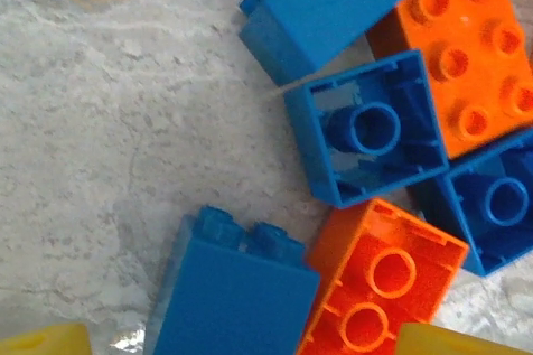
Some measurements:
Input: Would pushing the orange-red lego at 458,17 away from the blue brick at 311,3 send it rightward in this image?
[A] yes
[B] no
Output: A
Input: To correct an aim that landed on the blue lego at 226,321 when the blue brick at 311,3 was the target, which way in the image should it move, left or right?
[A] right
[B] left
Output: A
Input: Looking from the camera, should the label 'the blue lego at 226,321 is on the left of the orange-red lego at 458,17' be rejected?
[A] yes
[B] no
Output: B
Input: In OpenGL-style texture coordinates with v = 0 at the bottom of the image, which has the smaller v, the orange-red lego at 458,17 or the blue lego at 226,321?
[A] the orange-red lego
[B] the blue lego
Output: B
